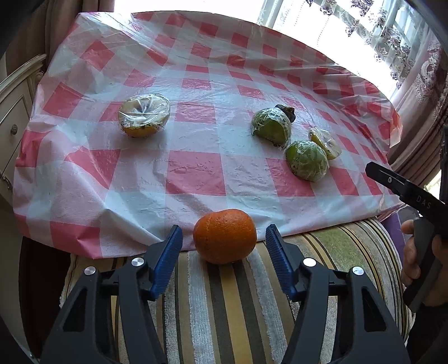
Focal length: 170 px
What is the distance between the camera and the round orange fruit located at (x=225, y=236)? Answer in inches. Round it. 4 in
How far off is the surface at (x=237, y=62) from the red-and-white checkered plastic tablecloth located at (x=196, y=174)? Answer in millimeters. 465 mm
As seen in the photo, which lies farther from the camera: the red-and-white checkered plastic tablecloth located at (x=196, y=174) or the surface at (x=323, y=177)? The surface at (x=323, y=177)
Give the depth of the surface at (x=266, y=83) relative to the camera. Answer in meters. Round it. 0.40 m
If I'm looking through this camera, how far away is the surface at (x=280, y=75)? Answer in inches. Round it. 19 in
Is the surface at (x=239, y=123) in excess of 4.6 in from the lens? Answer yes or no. Yes
